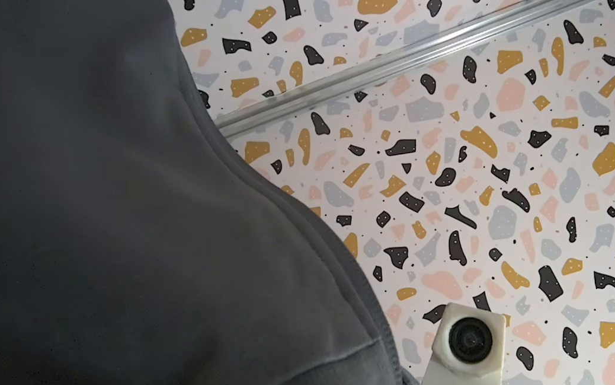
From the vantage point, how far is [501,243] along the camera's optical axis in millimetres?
660

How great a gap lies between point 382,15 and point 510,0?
24.9cm

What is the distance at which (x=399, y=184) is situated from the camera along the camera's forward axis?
2.384ft

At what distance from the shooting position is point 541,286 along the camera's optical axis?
62.3 cm

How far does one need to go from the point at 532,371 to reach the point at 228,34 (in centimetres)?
68.7

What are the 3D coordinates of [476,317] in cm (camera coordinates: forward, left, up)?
(18.3, -8.5, -5.8)

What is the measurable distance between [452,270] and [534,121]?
1.005 ft

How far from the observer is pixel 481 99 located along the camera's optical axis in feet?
2.428

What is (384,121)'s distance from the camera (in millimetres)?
766

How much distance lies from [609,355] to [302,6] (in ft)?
2.347

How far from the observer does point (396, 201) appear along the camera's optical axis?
2.357 feet

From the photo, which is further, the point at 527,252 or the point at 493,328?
the point at 527,252

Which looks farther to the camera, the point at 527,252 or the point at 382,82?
the point at 382,82

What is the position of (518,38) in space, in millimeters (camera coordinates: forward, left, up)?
(753, -402, 270)

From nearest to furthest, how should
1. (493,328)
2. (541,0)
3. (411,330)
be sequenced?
1. (493,328)
2. (411,330)
3. (541,0)

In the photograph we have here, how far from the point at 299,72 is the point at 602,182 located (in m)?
0.575

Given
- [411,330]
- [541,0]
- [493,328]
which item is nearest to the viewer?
[493,328]

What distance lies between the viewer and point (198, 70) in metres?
0.698

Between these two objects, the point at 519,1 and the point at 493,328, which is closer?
the point at 493,328

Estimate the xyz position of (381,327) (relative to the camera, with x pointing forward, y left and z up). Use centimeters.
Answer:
(10.3, -2.0, -3.4)

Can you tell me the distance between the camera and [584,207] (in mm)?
650

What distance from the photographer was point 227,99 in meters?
0.768

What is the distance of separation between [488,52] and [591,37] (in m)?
0.196
